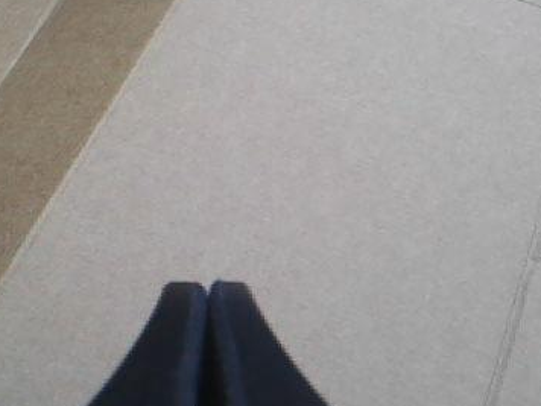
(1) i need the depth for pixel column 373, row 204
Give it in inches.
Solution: I'd say 13.1in.
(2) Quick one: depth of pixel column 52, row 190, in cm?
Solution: Close to 34.1cm.
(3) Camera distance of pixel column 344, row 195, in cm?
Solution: It's roughly 33.5cm from the lens.
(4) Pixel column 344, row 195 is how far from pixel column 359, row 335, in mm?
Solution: It's about 62mm.
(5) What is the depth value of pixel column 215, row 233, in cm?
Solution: I'd say 33.1cm.
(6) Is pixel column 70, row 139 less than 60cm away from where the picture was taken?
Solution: yep
